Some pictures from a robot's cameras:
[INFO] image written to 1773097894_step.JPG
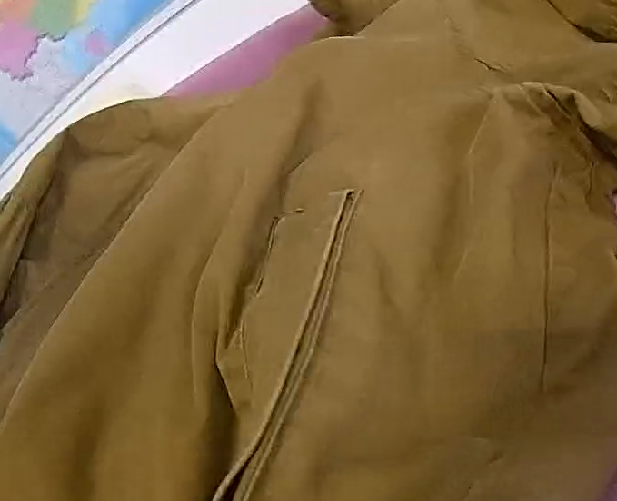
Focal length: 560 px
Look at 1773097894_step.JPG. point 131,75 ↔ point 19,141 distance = 0.289 metres
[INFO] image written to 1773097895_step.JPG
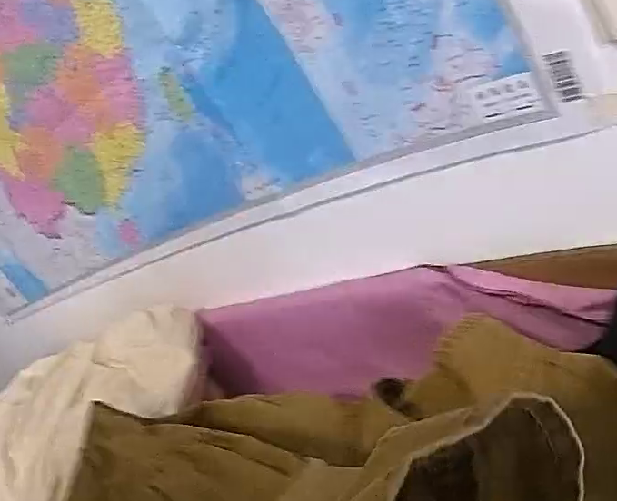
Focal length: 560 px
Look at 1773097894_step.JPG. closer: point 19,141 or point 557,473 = Point 557,473
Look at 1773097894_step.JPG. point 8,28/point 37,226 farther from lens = Point 8,28
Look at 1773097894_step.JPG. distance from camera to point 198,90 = 0.607 metres
